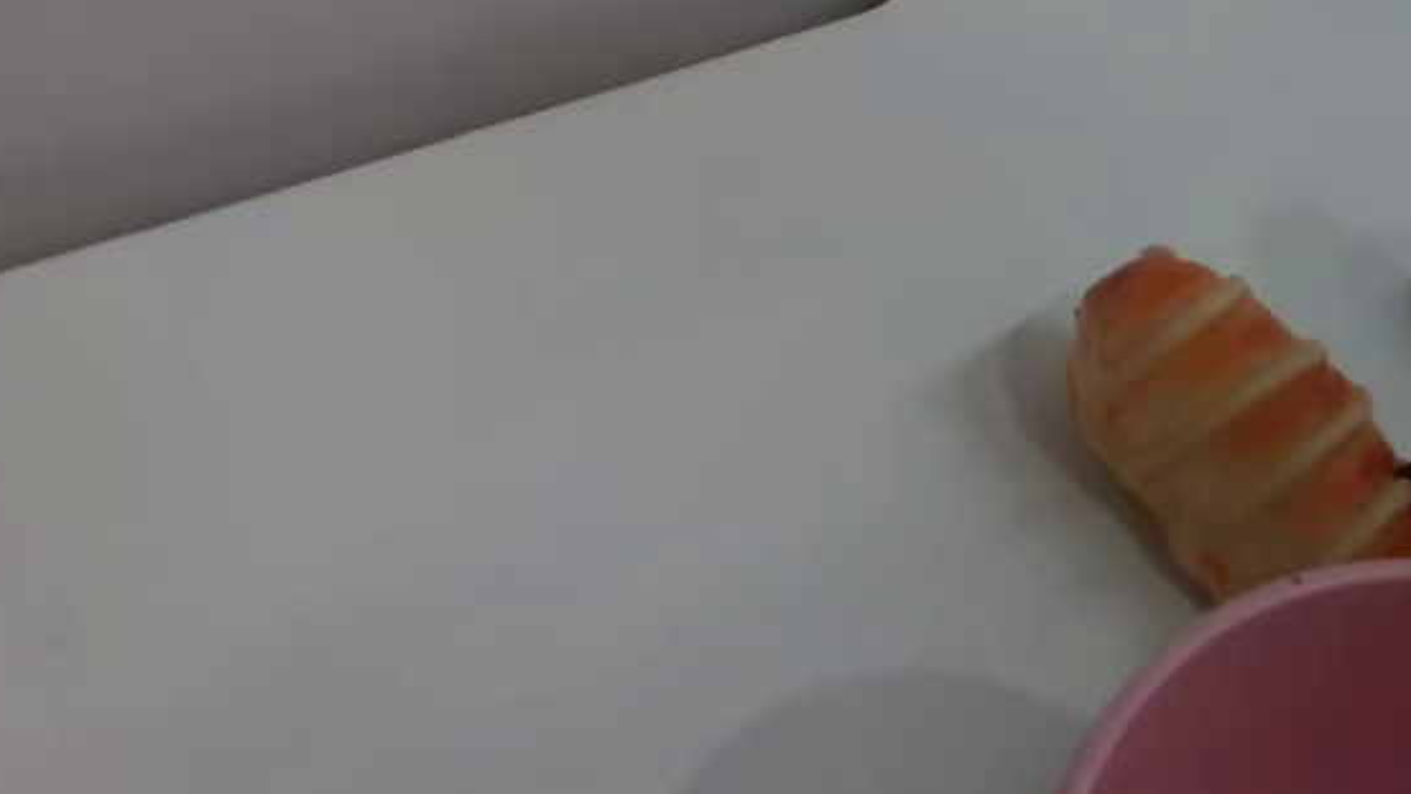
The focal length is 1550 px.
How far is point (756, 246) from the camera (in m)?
0.39
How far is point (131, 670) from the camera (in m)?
0.28
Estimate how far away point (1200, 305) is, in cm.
35.2
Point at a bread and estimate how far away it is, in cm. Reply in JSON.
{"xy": [1231, 425], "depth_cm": 33.8}
